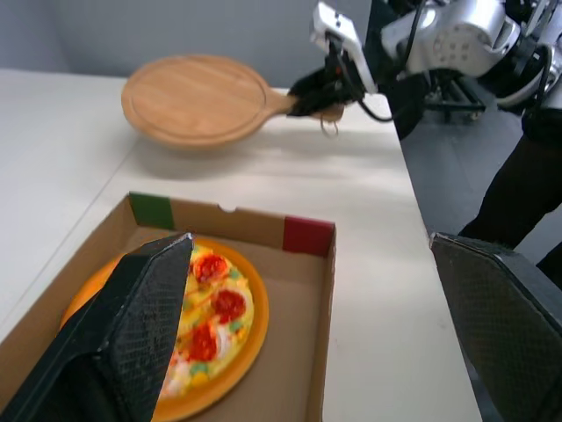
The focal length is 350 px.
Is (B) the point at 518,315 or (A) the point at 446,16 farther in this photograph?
(A) the point at 446,16

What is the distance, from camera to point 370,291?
0.32m

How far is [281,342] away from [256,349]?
0.084 ft

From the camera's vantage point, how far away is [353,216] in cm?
39.9

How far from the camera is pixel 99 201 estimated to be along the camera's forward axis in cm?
40.2

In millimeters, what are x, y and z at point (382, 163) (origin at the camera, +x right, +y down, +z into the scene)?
(140, -66, 478)

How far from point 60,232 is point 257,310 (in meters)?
0.23

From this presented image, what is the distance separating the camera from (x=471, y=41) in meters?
0.33

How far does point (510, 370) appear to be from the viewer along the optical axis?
0.224 ft

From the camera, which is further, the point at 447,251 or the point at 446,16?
the point at 446,16

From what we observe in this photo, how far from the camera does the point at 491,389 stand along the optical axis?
0.243 feet

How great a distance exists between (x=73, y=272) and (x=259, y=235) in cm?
16.6

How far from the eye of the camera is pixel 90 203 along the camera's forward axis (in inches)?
15.70

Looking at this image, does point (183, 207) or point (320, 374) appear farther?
point (183, 207)

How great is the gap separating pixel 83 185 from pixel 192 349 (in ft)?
0.90

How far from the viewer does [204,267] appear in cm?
31.4

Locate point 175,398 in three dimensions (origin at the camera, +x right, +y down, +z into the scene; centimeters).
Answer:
(-7.2, 12.8, 23.6)

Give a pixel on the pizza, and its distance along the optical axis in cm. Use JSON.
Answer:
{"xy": [205, 325], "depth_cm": 27.4}
